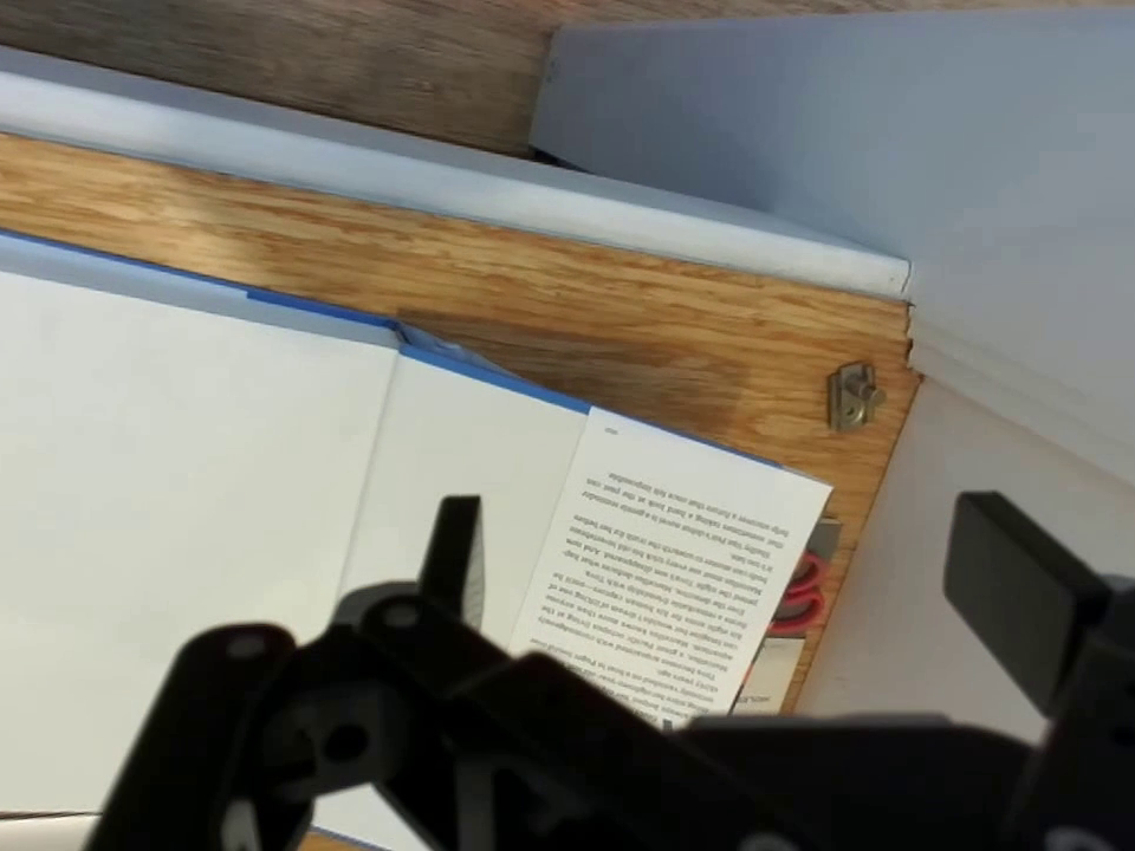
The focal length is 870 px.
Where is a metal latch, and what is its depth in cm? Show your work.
Pixel: (855, 391)
Edges: (857, 363), (857, 427)
Span in pixels = 427 − 363 = 64 px
True span ≈ 3.4 cm
Distance from the camera = focal length × true span ÷ span in pixels = 870 × 3.4 ÷ 64 = 46.2 cm
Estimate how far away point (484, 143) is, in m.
1.050
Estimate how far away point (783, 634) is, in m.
0.488
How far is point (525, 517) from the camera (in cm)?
33.8
